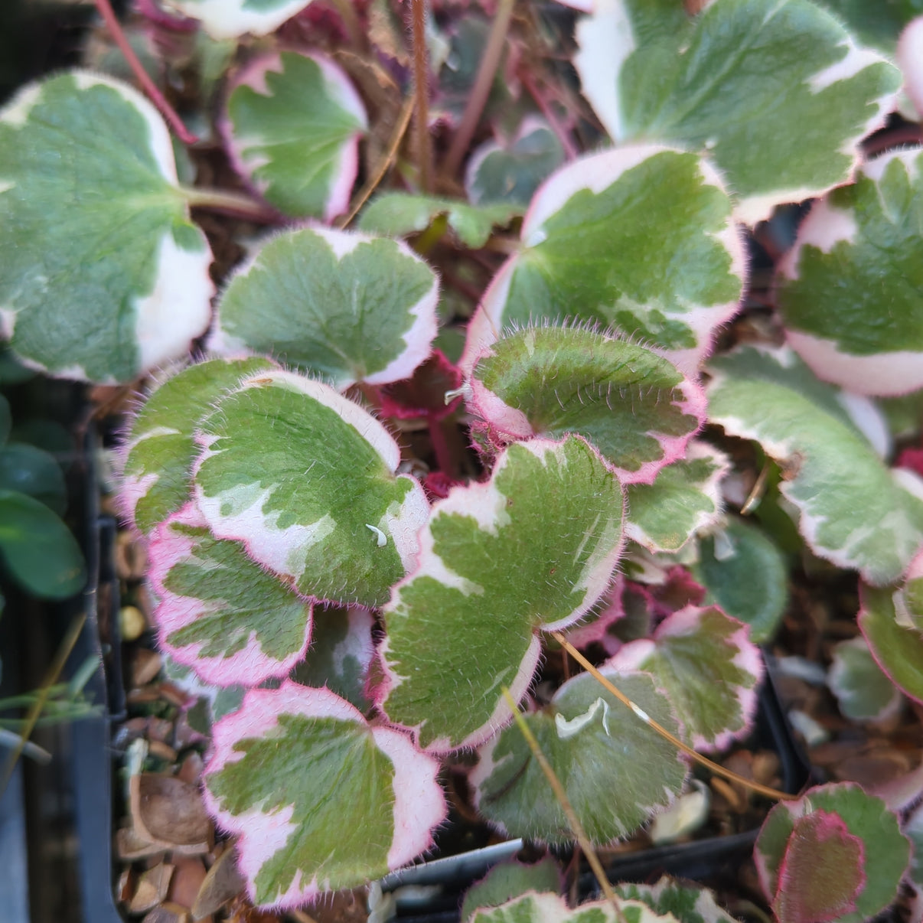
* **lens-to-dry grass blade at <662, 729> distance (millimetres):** 123
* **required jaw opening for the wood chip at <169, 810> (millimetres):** 10
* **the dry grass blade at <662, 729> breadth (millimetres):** 1
